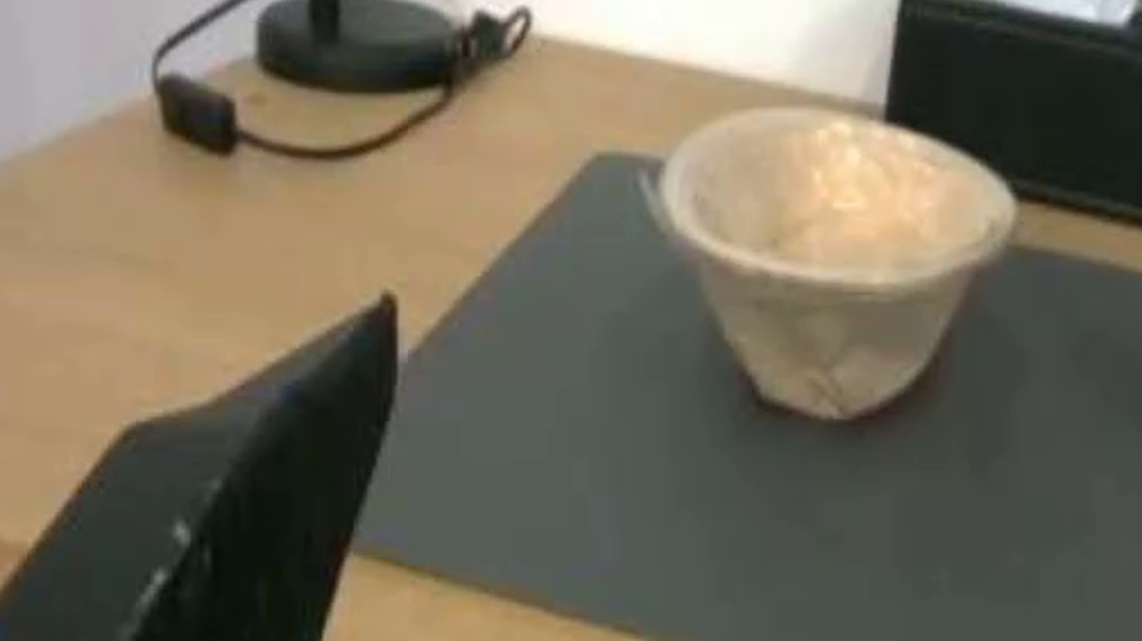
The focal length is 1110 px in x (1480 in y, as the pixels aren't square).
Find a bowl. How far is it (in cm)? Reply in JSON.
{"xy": [837, 234], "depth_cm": 56.5}
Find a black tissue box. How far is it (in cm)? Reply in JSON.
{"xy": [1063, 103], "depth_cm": 74.8}
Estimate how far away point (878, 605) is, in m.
0.38
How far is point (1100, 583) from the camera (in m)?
0.41
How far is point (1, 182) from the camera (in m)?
0.58
